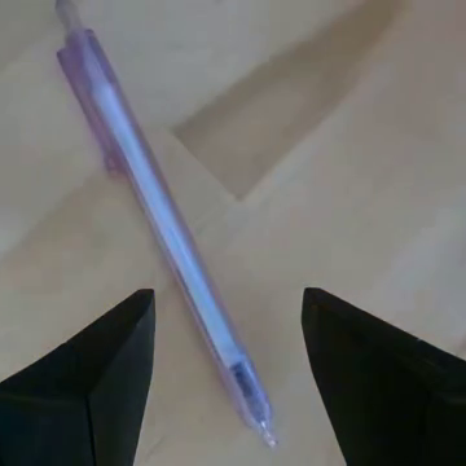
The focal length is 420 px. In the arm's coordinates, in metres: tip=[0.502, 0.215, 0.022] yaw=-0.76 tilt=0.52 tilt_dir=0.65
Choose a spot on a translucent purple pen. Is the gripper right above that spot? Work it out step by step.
Translucent purple pen: at (162, 240)
Spot straight below the gripper: (224, 304)
Gap right in the image ~ -0.019 m
Gap up in the image ~ 0.020 m
Image right, in the arm's axes = (cos(yaw), sin(yaw)) = (cos(-0.76), sin(-0.76)) = (0.725, -0.689)
Image up, in the arm's axes = (-sin(yaw), cos(yaw)) = (0.689, 0.725)
Move = gap right * image right + gap up * image up = -0.019 * (0.725, -0.689) + 0.020 * (0.689, 0.725) = (0.000, 0.028) m
Target = tip + move = (0.502, 0.215) + (0.000, 0.028) = (0.502, 0.243) m
Length of the move = sqrt(0.000**2 + 0.028**2) = 0.028 m
Lined up (within 0.02 m)? 0.028 >= 0.02, so no
